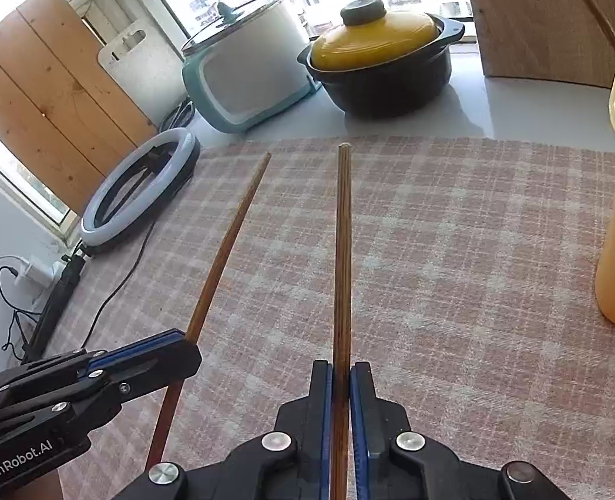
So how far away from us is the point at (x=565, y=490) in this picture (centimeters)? About 12.4 centimeters.
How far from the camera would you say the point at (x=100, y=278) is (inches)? About 18.3 inches.
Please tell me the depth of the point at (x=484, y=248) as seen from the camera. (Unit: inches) About 9.3 inches.
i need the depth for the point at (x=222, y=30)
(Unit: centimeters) About 38.8 centimeters.
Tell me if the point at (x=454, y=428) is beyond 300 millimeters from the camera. No.
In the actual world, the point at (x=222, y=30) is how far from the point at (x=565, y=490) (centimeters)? About 54.4 centimeters.
